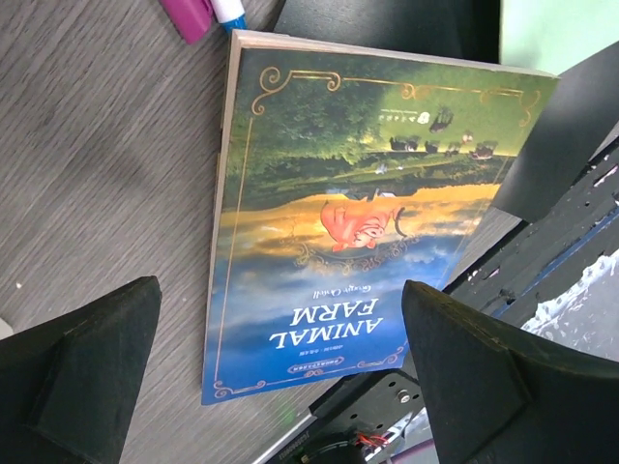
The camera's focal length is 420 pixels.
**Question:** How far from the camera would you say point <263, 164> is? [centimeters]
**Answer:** ~16.0cm.

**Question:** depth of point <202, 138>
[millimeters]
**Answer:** ~173mm.

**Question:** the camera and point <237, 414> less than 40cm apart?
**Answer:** Yes.

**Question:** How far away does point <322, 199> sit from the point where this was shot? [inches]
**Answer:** ~7.3in.

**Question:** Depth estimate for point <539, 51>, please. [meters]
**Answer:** ~0.198m.

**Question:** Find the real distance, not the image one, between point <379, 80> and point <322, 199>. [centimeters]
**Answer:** ~5.4cm.

